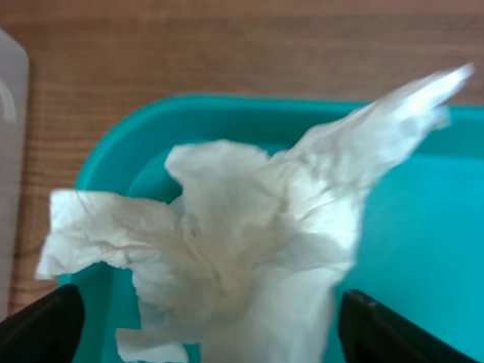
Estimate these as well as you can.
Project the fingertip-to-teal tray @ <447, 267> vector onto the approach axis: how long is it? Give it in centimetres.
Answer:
Around 2.4cm forward.
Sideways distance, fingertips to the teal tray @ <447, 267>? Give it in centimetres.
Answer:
Roughly 8.6cm right.
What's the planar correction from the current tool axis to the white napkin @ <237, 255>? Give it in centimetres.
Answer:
That's 0.9cm right and 0.3cm up.
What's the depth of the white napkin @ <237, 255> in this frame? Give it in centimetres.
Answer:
Depth: 11.0cm.
